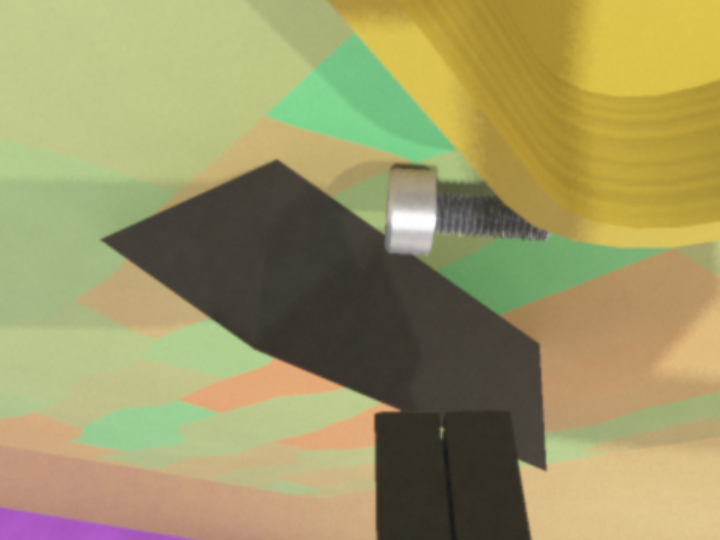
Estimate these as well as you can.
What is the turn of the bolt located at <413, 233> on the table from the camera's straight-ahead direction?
90°
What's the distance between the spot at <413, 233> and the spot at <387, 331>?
29 millimetres
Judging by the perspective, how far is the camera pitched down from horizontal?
27°
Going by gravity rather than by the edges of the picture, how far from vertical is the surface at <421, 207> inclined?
24°
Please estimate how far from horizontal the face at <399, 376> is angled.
90°
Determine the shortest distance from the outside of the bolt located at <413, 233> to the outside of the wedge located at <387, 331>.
9 millimetres
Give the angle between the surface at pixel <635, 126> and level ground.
90°
